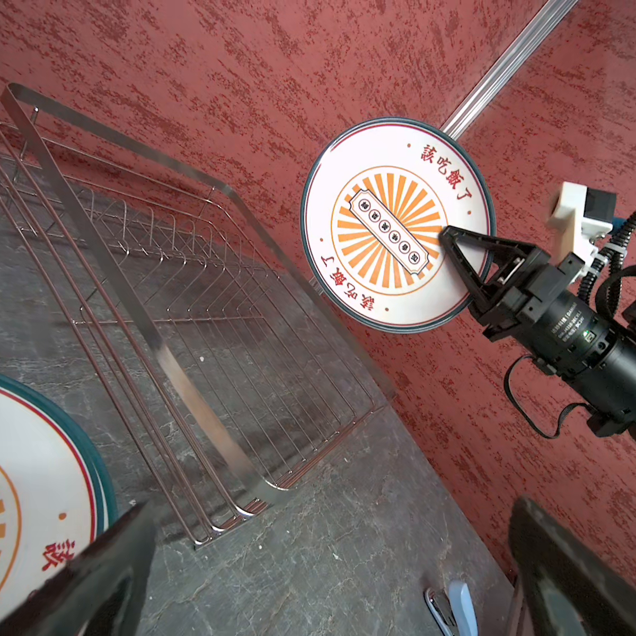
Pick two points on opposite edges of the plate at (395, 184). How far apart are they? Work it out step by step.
Real size ≈ 18.1 cm
Opposite edges: (358, 320), (431, 127)
Size in pixels = √((431 - 358)² + (320 - 127)²) = 206 px
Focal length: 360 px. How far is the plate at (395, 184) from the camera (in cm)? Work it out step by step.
Depth = focal length · real size / size in pixels = 360 · 18.1 / 206 = 31.6 cm
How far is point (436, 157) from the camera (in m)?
0.334
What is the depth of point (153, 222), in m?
0.564
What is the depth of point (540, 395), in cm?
68.6
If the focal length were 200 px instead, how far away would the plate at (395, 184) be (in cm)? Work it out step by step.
Depth = focal length · real size / size in pixels = 200 · 18.1 / 206 = 17.6 cm
